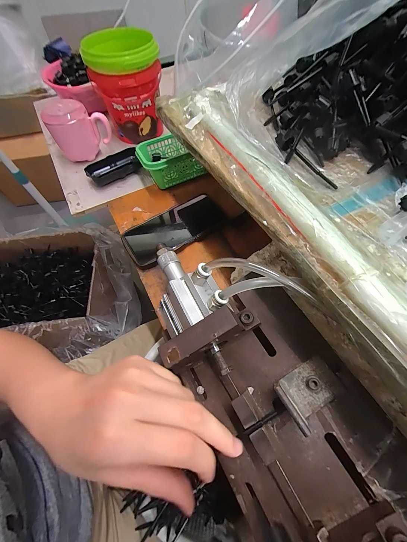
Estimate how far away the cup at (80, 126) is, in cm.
44.6
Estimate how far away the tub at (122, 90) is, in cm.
46.2
